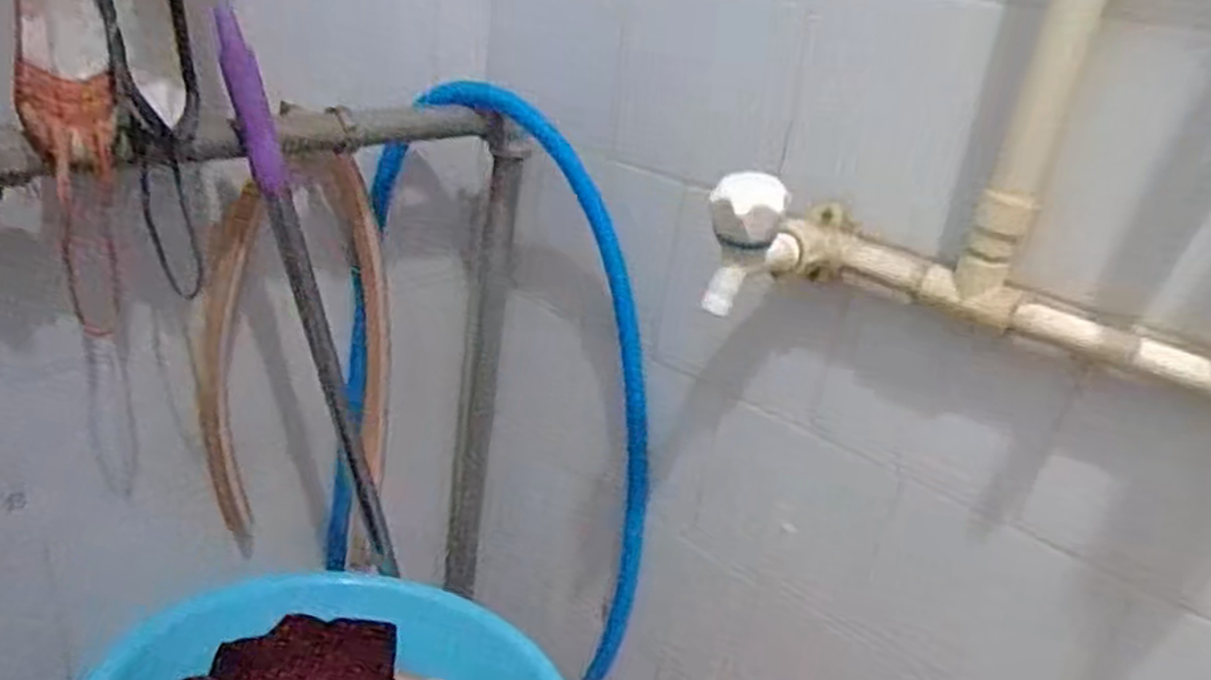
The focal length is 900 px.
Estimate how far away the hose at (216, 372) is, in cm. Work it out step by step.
Endpoints: (347, 152), (347, 551)
True size ~ 34.2 cm
Size in the image = 551 - 152 = 399 px
Distance = focal length * true size / size in the image = 900 * 34.2 / 399 = 77.1 cm
